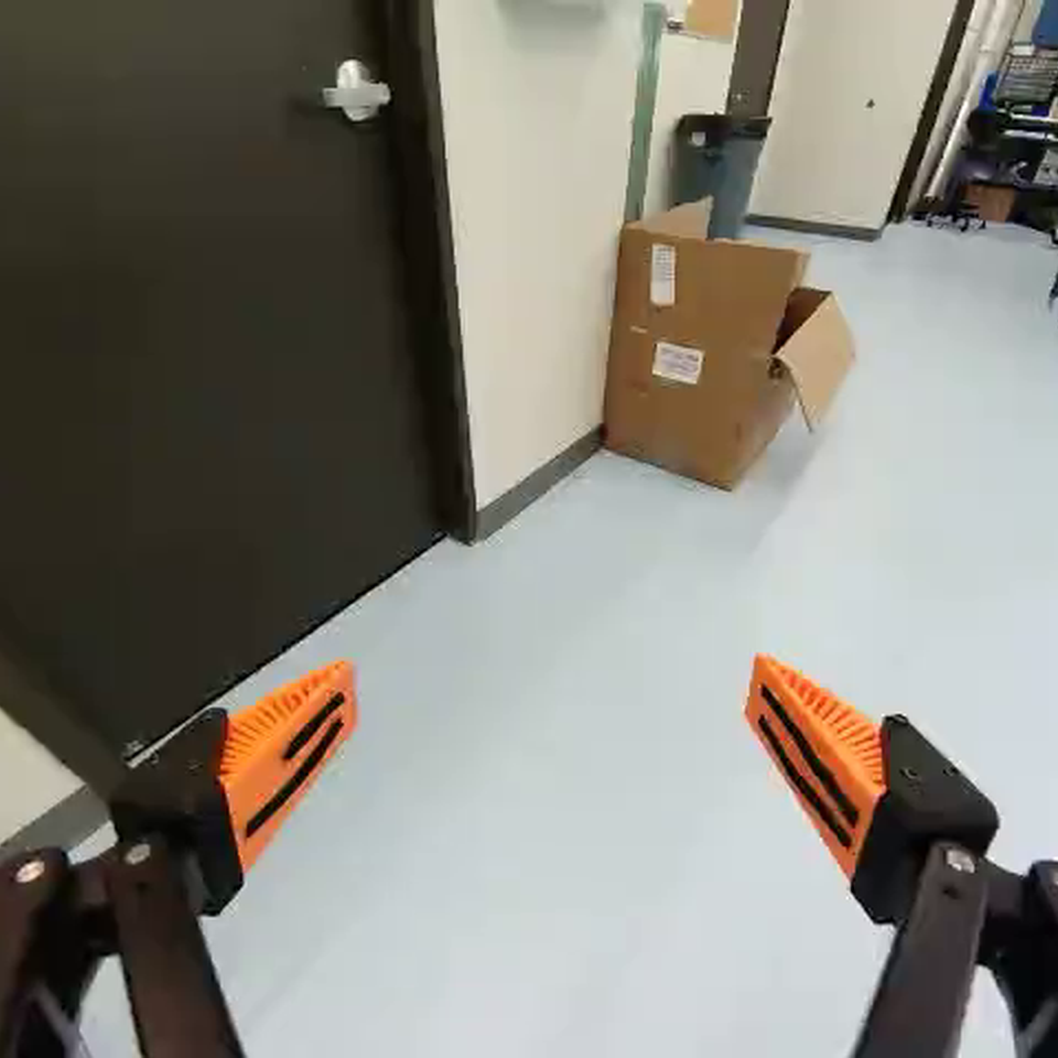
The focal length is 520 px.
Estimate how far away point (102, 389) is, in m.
0.771
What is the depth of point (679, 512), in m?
1.626
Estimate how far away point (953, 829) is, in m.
0.110
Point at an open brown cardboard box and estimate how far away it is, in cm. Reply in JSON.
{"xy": [697, 364], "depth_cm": 151.9}
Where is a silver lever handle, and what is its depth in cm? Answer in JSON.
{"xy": [360, 93], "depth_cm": 81.0}
